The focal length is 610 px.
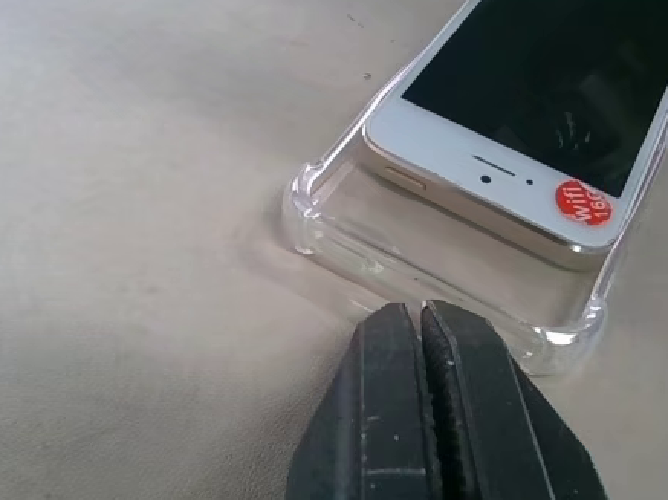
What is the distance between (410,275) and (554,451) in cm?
5.7

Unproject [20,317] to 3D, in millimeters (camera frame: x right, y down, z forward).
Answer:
(-53, 11, 103)

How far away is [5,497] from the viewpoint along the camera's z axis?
0.085m

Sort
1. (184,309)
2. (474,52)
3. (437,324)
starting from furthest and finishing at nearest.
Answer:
(474,52) > (184,309) > (437,324)

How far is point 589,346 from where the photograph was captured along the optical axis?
0.358ft

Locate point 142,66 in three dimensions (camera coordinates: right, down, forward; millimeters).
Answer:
(-44, -42, 144)

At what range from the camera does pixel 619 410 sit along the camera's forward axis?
101mm

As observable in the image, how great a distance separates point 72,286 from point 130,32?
74mm

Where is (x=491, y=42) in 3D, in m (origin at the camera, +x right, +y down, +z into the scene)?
(0.037, -0.049, 0.144)

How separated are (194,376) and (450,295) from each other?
0.158ft

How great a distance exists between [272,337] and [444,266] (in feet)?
0.118

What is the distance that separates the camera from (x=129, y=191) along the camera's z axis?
121 millimetres

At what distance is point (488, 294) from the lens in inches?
4.46

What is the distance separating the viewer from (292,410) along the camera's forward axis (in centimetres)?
9.6

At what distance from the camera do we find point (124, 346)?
0.101 meters

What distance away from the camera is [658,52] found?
0.148 m

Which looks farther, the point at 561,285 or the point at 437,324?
the point at 561,285

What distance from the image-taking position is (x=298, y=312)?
10.8 cm

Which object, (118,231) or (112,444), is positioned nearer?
(112,444)

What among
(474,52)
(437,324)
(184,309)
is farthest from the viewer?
(474,52)

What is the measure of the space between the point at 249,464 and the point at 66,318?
0.041 metres
